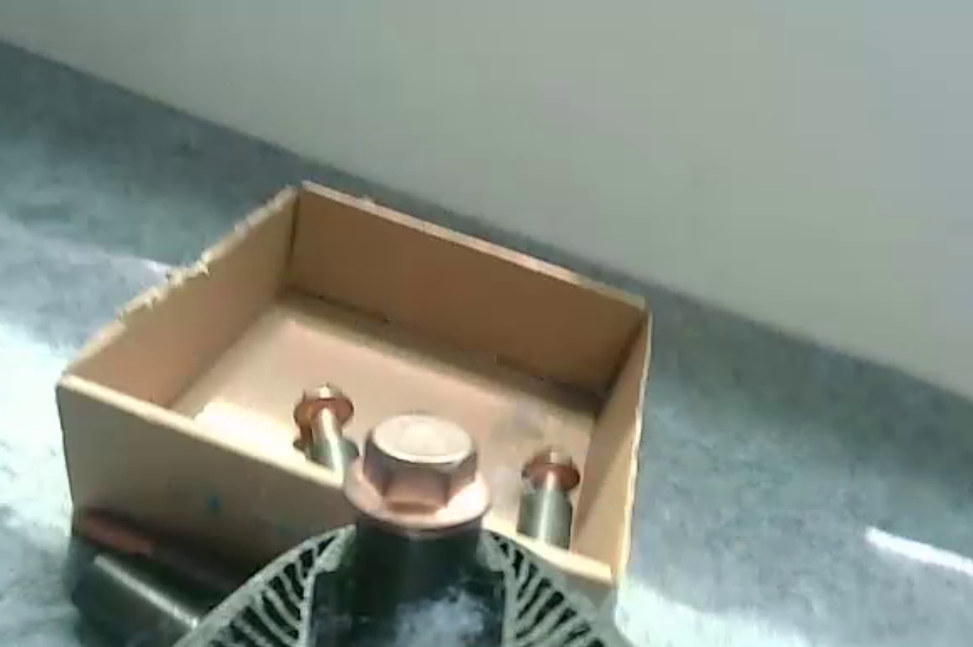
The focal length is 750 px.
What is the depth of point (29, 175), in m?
0.362
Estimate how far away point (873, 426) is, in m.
0.369
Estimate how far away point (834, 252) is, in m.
0.395
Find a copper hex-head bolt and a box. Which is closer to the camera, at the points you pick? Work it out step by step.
Copper hex-head bolt: pixel (322, 411), depth ≈ 25.9 cm
Box: pixel (338, 289), depth ≈ 32.6 cm
Compare the depths: 25.9 < 32.6
Answer: copper hex-head bolt
